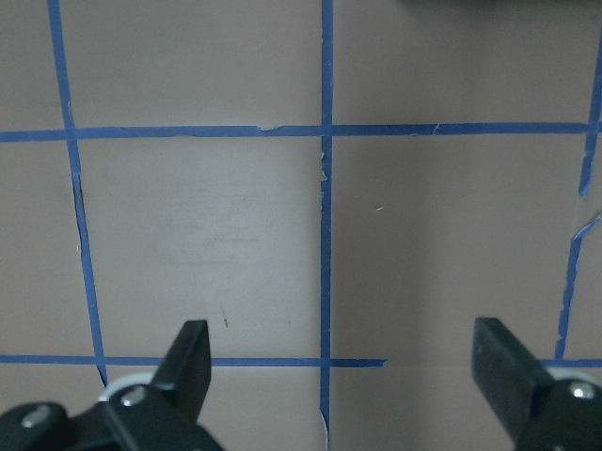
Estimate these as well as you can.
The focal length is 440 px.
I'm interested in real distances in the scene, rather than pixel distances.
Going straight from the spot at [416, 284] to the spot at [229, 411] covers 242 mm.
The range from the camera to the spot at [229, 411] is 473 mm.
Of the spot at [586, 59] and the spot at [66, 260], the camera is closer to the spot at [586, 59].
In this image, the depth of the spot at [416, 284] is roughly 432 mm.
